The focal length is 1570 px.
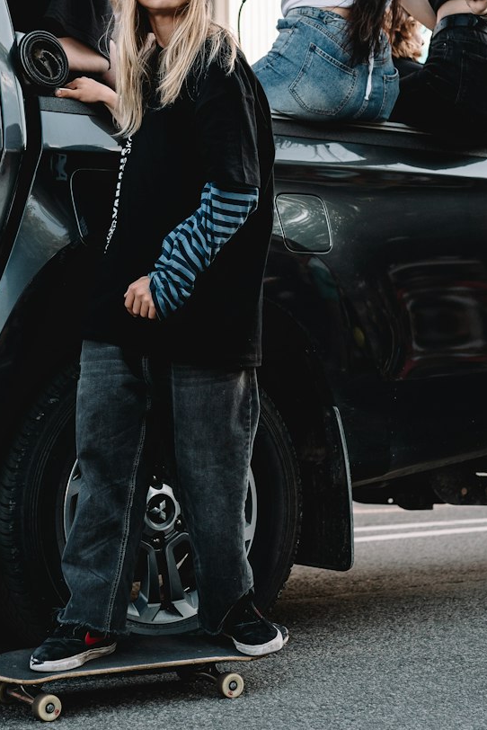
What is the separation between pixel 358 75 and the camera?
13.9 ft

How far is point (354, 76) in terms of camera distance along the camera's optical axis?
4.23 m

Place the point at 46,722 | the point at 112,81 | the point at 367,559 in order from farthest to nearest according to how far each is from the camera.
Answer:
the point at 367,559 > the point at 112,81 > the point at 46,722

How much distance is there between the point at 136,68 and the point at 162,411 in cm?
79

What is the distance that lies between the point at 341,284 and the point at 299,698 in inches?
41.5

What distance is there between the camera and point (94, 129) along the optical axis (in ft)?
12.2

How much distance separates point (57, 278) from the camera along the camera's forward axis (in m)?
3.64

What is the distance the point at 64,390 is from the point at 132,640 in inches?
23.3

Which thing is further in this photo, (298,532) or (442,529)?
(442,529)

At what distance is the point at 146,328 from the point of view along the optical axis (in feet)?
11.6

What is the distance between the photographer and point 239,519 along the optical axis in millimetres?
3627

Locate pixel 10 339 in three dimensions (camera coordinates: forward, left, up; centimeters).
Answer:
(355, 53, 6)

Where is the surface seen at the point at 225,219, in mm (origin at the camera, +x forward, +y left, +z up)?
(3446, 38, 319)

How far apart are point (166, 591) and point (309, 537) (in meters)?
0.48

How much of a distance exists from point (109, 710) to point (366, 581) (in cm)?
215

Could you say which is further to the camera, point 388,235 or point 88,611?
point 388,235

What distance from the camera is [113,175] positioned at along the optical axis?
3.71 meters

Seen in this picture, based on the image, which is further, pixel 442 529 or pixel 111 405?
pixel 442 529

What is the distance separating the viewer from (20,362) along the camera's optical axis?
3578mm

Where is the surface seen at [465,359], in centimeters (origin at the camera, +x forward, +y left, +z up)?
(431, -61, 2)

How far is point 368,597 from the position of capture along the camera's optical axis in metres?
5.14

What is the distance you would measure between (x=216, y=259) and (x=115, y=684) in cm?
106

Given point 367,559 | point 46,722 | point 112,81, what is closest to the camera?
point 46,722
